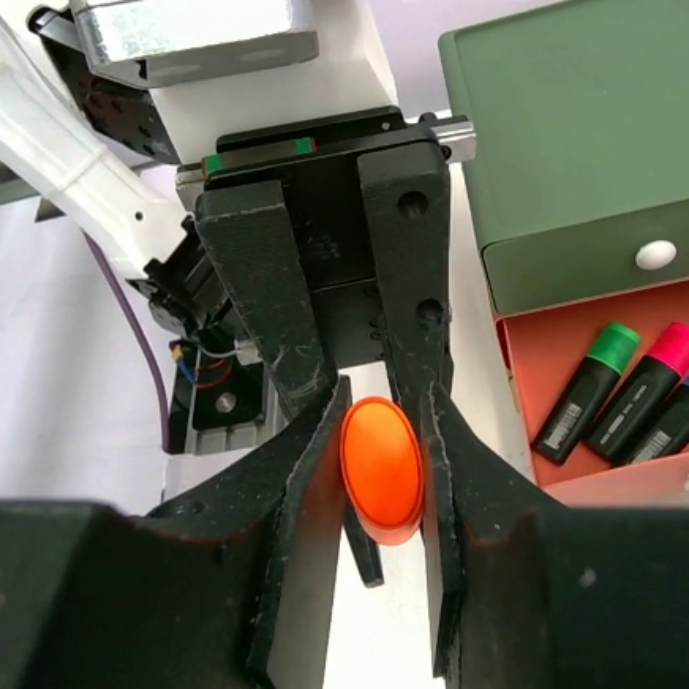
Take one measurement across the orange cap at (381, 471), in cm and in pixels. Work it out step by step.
Actual span ≈ 2.8 cm
Edge pixels: (376, 396), (387, 546)
Apparent span = sqrt((387 - 376)^2 + (546 - 396)^2) = 150 px
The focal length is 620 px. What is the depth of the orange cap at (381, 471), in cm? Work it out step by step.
Depth = focal length * actual span / apparent span = 620 * 2.8 / 150 = 11.6 cm
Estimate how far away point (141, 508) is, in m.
0.543
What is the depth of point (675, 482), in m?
0.351
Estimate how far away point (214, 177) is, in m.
0.151
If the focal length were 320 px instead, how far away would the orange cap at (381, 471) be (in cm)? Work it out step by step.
Depth = focal length * actual span / apparent span = 320 * 2.8 / 150 = 6.0 cm
